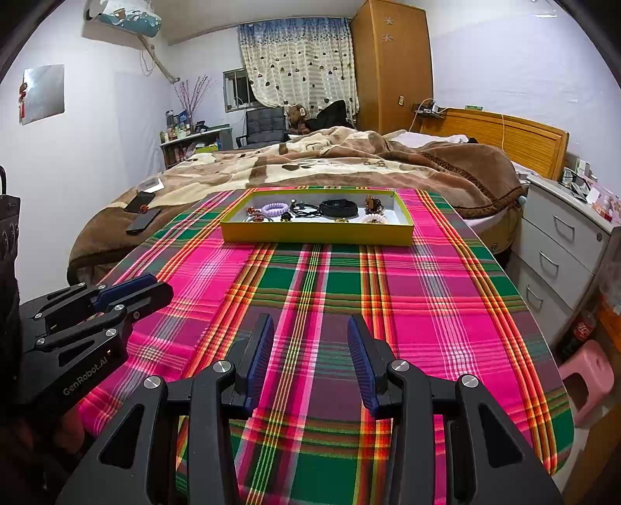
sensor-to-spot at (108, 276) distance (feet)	0.9
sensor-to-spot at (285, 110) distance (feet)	7.5
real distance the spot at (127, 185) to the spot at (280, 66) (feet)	6.7
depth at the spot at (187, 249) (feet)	1.1
